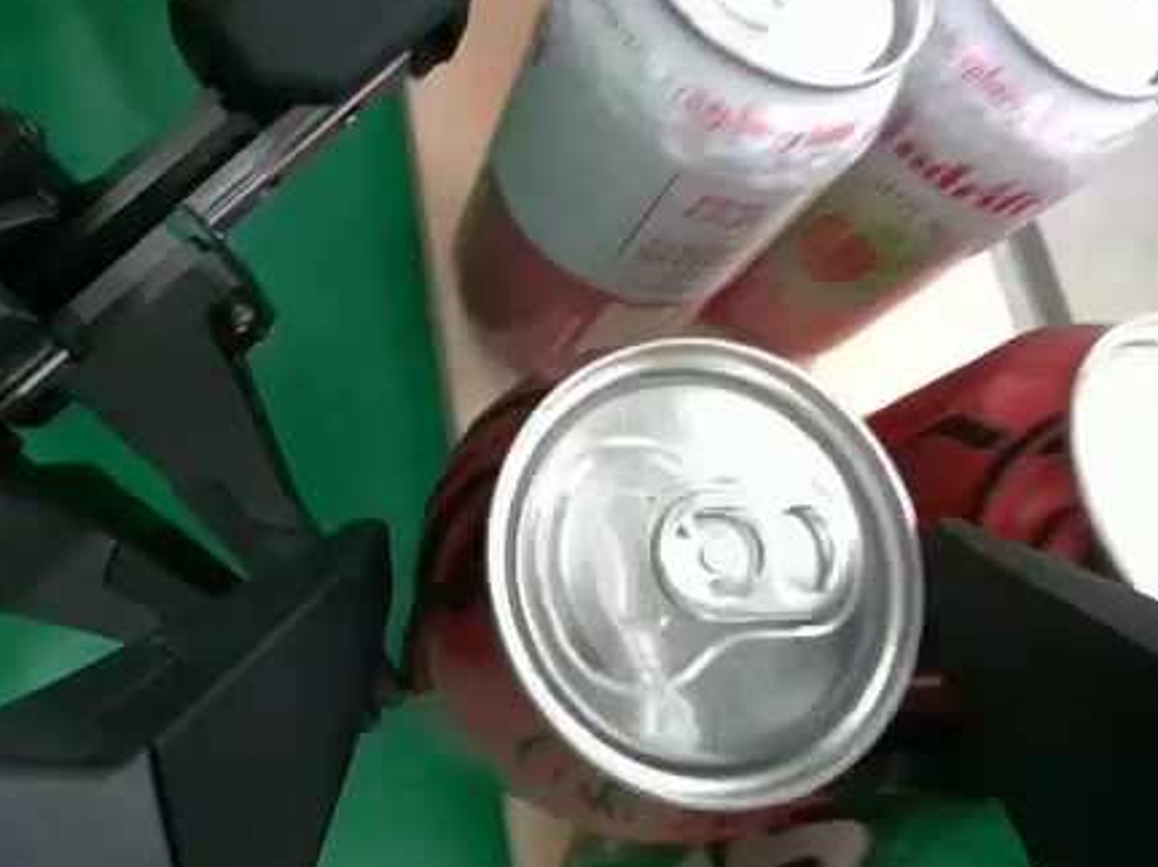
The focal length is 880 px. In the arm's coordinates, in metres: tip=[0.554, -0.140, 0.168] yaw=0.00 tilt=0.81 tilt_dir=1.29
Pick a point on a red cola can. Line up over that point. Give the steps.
Red cola can: pixel (675, 607)
Going straight down, the gripper lands at: (674, 561)
Gap right in the picture ~ -0.007 m
Gap up in the picture ~ -0.010 m
Picture right, in the arm's axes = (cos(yaw), sin(yaw)) = (cos(0.00), sin(0.00)) = (1.000, 0.000)
Picture up, in the arm's axes = (-sin(yaw), cos(yaw)) = (0.000, 1.000)
Move = gap right * picture right + gap up * picture up = -0.007 * (1.000, 0.000) + (-0.010) * (0.000, 1.000) = (-0.007, -0.010) m
Goal = tip + move = (0.554, -0.140) + (-0.007, -0.010) = (0.547, -0.150) m
Length of the move = sqrt((-0.007)**2 + (-0.010)**2) = 0.012 m
Lined up before moving (within 0.02 m)? 0.012 < 0.02, so yes
